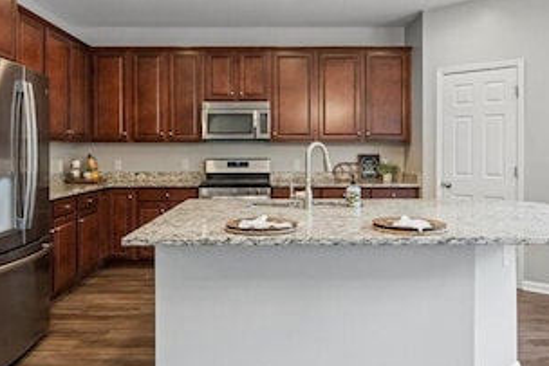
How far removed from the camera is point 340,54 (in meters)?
5.79

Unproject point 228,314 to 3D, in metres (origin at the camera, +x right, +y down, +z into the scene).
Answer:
(-0.20, 0.59, 2.62)

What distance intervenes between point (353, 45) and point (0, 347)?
4.25 meters

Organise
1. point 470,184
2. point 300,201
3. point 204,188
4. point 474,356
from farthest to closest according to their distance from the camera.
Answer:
point 204,188 > point 470,184 > point 300,201 > point 474,356

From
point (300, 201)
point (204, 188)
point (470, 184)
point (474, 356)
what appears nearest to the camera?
point (474, 356)

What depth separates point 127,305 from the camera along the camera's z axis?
4.58 m

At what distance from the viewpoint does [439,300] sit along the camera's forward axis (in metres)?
2.52

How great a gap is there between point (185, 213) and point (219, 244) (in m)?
0.89

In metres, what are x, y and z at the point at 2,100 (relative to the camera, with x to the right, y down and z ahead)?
(-1.41, -0.45, 3.13)

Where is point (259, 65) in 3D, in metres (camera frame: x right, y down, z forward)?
(-0.14, -1.24, 5.90)

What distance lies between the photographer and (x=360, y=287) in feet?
8.39

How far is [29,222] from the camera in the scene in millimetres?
3455

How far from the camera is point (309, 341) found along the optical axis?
260 centimetres

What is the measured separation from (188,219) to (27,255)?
122 centimetres

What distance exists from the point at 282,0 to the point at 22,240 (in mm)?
2915

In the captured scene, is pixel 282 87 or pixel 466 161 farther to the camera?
pixel 282 87

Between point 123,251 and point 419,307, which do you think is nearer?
point 419,307

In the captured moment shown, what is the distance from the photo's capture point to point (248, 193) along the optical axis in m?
5.79

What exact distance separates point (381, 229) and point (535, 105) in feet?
9.34

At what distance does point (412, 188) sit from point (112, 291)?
114 inches

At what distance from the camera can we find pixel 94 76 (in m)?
6.08

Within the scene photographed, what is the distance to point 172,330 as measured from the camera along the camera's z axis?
266cm

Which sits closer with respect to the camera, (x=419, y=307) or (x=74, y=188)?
(x=419, y=307)
